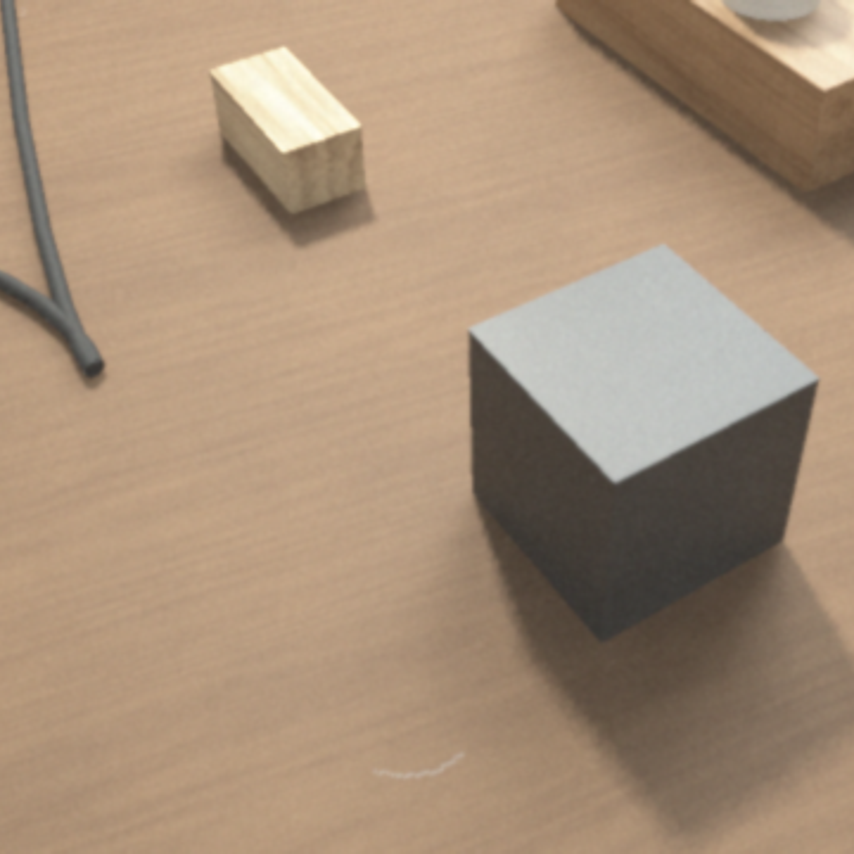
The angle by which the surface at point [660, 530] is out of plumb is 0 deg.
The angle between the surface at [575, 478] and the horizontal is 90 deg.
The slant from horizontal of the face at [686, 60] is 90 deg.
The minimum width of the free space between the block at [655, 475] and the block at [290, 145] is 12.7 centimeters.
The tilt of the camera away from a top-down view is 44 deg.
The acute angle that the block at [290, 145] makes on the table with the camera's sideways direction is 60 deg.
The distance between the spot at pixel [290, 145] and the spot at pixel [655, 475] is 18.8 centimeters.
